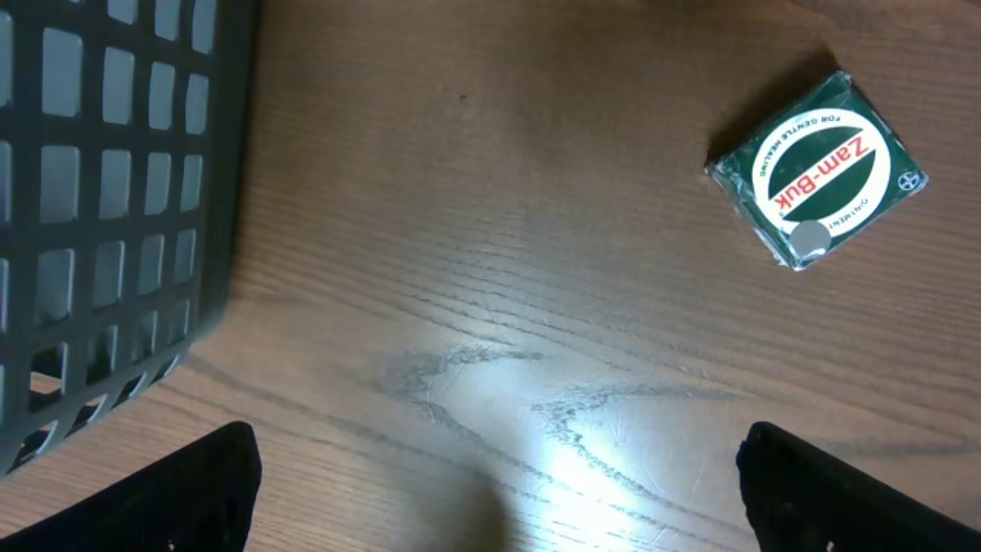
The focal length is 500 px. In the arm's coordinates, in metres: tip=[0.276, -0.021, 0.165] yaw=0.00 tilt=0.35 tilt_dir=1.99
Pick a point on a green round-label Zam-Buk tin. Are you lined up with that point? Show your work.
Green round-label Zam-Buk tin: at (822, 169)
Going straight down, the gripper lands at: (540, 293)
Error right in the picture ≈ 0.124 m
Error up in the picture ≈ 0.064 m
Picture right, in the arm's axes = (cos(yaw), sin(yaw)) = (cos(0.00), sin(0.00)) = (1.000, 0.000)
Picture up, in the arm's axes = (-sin(yaw), cos(yaw)) = (0.000, 1.000)
Move = error right * picture right + error up * picture up = 0.124 * (1.000, 0.000) + 0.064 * (0.000, 1.000) = (0.124, 0.064) m
Goal = tip + move = (0.276, -0.021) + (0.124, 0.064) = (0.400, 0.043) m
Length of the move = sqrt(0.124^2 + 0.064^2) = 0.140 m
Lined up (within 0.02 m)? 0.140 >= 0.02, so no
